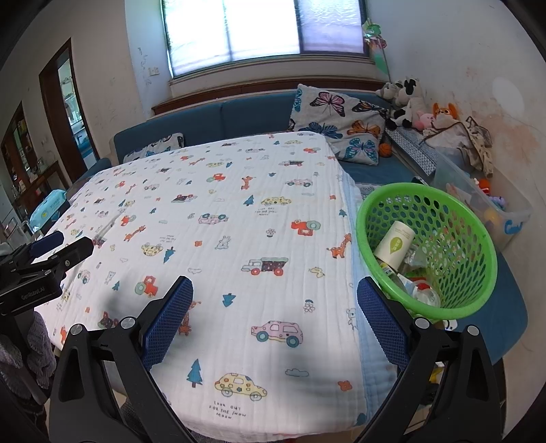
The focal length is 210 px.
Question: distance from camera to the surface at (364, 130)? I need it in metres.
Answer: 1.09 m.

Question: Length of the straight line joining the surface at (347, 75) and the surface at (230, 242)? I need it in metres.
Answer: 2.03 m.

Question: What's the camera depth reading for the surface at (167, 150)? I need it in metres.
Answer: 1.28 m.

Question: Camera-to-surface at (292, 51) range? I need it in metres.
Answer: 1.54 m.

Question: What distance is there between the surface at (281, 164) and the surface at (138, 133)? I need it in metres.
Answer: 1.51 m.

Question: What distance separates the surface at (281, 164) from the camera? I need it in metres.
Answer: 0.47 m.

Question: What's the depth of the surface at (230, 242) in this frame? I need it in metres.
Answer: 0.30 m.

